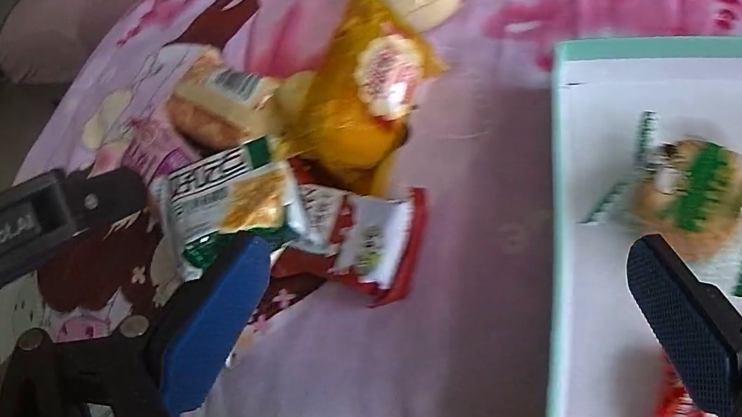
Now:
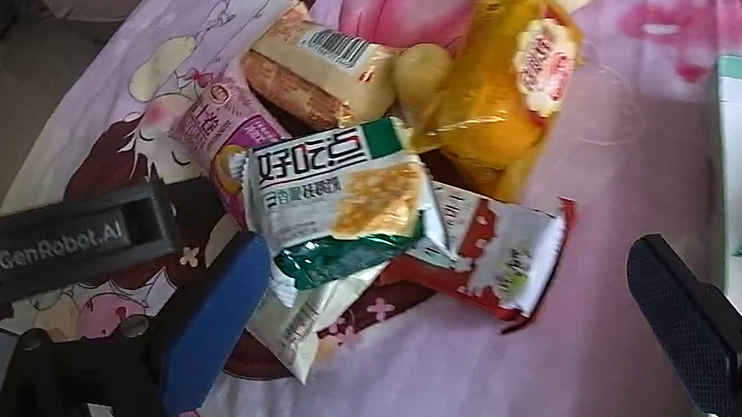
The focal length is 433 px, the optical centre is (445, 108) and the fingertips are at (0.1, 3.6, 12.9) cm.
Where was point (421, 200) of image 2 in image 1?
[286, 197]
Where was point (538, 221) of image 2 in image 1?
[388, 207]
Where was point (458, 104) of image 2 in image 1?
[313, 117]
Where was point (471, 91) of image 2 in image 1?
[321, 106]
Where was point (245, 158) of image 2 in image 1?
[163, 181]
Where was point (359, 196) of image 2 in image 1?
[241, 199]
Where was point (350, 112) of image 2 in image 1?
[249, 137]
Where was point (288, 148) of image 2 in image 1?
[191, 169]
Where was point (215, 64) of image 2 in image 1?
[148, 110]
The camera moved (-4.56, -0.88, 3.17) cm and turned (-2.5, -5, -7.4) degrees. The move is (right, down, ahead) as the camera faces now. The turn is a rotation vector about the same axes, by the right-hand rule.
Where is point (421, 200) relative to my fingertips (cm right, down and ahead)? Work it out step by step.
In image 1: (286, 197)
Lens distortion: too large to triangulate
Estimated depth ~ 13.9 cm
Right of the camera = (x - centre x) * depth / focal length = (421 - 445) * 13.9 / 433 = -0.8 cm
Down from the camera = (y - centre y) * depth / focal length = (200 - 108) * 13.9 / 433 = 3.0 cm
Offset = (right, down, depth) - fingertips = (-0.8, 3.0, 13.9) - (0.1, 3.6, 12.9) = (-0.9, -0.6, 1.0) cm
If I closed now, would that point be between the fingertips? maybe
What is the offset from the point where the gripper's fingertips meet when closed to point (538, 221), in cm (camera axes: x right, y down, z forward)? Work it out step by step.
In image 1: (388, 207)
Lens distortion: small
With the camera's turn undone = (388, 207) rotated by (2.5, 5, 7.4) degrees = (416, 181)
Disparity in x = 416 - 538 = -122 px
Pixels from centre = 416 - 445 = -29 px
Depth = (focal length * move right - pixels from centre * move ahead) / disparity = (433 * (-4.56) - (-29) * 3.17) / (-122) = (-1974.48 - (-91.93)) / (-122) = -1882.55 / (-122) = 15.4 cm
Right of the camera ~ 3.5 cm
Down from the camera ~ 4.2 cm
Offset = (right, down, depth) - fingertips = (3.5, 4.2, 15.4) - (0.1, 3.6, 12.9) = (3.4, 0.6, 2.5) cm
If I closed now, would that point be between the fingertips? no
